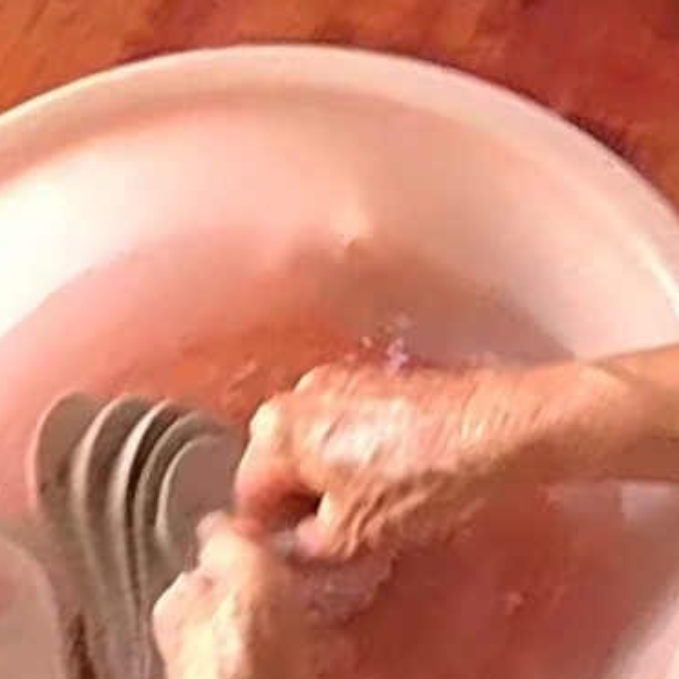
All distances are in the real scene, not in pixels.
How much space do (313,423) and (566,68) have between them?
0.285m

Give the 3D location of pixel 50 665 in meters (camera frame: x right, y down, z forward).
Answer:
(-0.101, 0.114, 0.438)

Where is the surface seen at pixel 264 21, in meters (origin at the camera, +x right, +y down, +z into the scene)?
(-0.038, -0.163, 0.652)

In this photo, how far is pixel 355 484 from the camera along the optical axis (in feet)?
1.325

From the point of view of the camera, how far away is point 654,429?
0.364 meters

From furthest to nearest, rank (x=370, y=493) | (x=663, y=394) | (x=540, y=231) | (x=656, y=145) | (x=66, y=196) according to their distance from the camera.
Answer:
(x=656, y=145)
(x=66, y=196)
(x=540, y=231)
(x=370, y=493)
(x=663, y=394)

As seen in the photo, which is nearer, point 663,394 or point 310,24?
point 663,394

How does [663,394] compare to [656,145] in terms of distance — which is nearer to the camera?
[663,394]

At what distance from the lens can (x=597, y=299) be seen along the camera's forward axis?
0.469m

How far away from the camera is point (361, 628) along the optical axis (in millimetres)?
453

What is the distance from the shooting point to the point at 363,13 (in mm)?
654

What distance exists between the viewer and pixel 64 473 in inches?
19.21

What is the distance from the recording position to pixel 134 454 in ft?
1.576

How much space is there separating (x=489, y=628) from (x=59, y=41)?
1.229 ft

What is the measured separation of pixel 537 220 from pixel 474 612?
0.149 metres

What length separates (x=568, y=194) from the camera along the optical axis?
461mm

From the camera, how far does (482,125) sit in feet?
1.542

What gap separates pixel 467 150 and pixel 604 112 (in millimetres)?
157

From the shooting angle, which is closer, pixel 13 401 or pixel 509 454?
pixel 509 454

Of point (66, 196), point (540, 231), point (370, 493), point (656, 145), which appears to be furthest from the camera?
point (656, 145)

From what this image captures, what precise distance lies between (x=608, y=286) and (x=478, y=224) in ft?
0.206

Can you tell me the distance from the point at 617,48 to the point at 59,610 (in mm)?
380

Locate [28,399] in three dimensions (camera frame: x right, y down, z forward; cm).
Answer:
(-12.9, 2.5, 52.8)
